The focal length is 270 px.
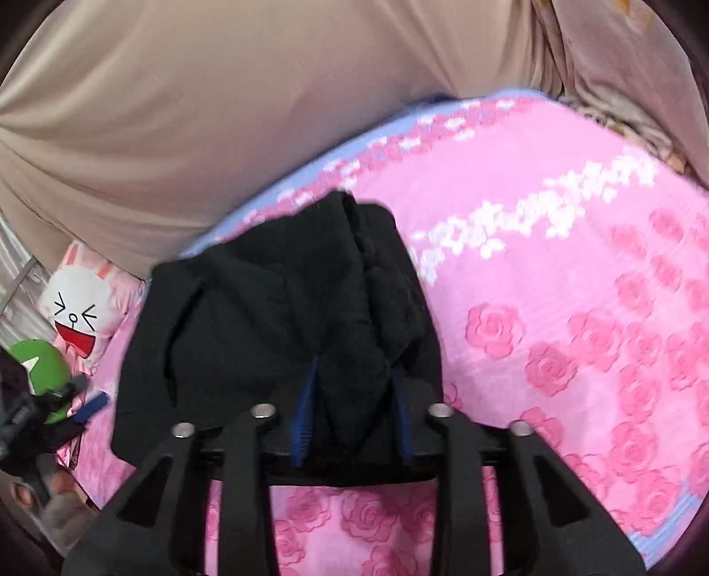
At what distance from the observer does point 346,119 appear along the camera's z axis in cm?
46.2

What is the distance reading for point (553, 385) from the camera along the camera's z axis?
0.105 metres

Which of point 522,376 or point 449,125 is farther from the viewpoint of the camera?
point 449,125

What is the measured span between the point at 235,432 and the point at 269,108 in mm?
499

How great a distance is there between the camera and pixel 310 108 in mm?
415

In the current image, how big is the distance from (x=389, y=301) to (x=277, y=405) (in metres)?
0.074

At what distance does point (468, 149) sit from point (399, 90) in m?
0.251

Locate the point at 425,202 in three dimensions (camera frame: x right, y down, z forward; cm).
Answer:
(7.3, -8.9, 26.4)

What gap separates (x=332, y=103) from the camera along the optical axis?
41.9 cm

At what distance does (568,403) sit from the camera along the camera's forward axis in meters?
0.094

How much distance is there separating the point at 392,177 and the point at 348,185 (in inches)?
3.00

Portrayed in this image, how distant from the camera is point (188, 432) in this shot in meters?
0.060

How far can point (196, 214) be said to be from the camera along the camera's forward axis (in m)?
0.574

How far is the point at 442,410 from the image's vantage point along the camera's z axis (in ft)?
0.249

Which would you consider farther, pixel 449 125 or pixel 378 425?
pixel 449 125

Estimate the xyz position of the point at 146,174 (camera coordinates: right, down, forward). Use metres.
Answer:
(-0.444, -0.245, 0.420)

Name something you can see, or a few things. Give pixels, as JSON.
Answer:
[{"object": "green plush", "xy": [40, 367]}, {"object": "pants", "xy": [266, 310]}, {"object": "cartoon rabbit pillow", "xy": [79, 310]}]

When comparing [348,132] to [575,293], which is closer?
[575,293]
